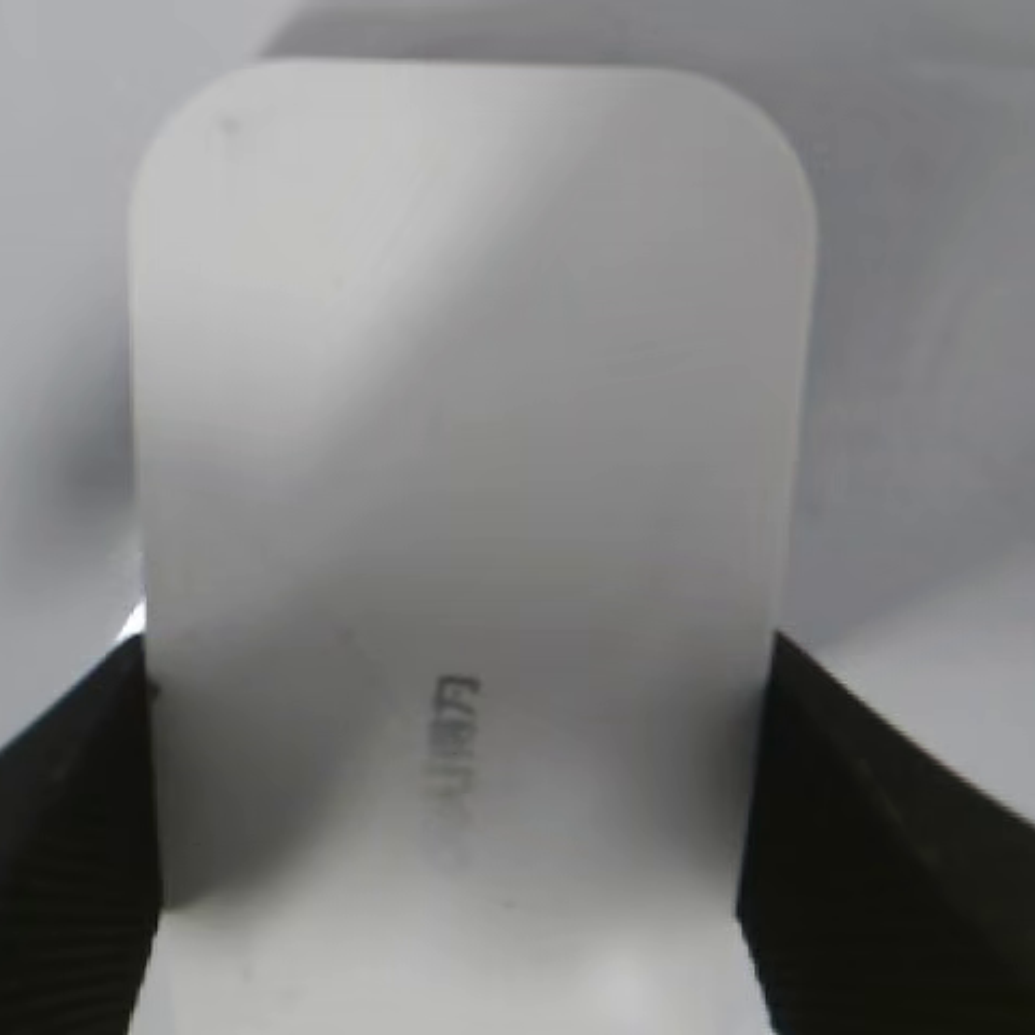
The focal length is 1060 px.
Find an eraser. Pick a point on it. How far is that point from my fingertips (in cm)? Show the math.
Where the fingertips would meet: pixel (445, 700), depth ~ 12.1 cm
Eraser: pixel (462, 540), depth ~ 10.4 cm
Forward = object depth - fingertip depth = 10.4 - 12.1 = -1.7 cm
Right of the fingertips ~ 0.2 cm
Down from the fingertips ~ -1.9 cm
Total distance = sqrt(forward**2 + right**2 + down**2) = sqrt((-1.7)**2 + 0.2**2 + (-1.9)**2) = 2.6 cm
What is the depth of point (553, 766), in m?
0.109
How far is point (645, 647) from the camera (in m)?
0.106
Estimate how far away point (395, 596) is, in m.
0.105
